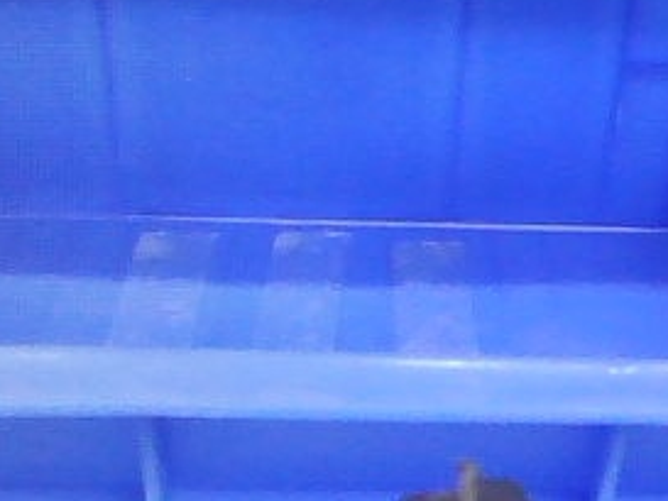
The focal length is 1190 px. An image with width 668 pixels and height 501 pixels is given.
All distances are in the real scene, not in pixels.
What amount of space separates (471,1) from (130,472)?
0.301 meters

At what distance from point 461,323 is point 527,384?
27.3 cm

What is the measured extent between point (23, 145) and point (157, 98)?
0.057 metres

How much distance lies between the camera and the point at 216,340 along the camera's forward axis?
43.0 cm

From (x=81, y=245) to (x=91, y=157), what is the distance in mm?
35

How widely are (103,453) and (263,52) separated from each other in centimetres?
29.7

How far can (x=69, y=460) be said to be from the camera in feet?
0.577

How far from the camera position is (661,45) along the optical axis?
0.445m

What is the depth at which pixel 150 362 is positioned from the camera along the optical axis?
169 millimetres

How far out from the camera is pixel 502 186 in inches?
18.84

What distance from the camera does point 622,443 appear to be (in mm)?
166

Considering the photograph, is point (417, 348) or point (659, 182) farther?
point (659, 182)

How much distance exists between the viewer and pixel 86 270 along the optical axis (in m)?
0.465

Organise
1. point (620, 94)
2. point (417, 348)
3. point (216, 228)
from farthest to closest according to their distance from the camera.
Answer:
point (216, 228)
point (620, 94)
point (417, 348)

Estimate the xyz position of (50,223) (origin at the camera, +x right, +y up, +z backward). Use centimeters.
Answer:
(-11.2, 1.1, -49.0)

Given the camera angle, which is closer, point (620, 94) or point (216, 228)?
point (620, 94)

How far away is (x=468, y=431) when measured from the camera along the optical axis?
0.556 feet

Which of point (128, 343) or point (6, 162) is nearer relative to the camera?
point (128, 343)

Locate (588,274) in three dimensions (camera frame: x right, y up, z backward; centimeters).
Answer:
(9.9, -1.0, -46.0)

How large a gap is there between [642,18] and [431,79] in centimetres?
8.2

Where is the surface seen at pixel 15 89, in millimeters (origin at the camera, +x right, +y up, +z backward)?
(-118, 61, -467)

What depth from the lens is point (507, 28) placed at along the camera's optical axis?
44.4 centimetres

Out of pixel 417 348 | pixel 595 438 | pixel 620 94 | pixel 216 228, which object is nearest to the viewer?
pixel 595 438
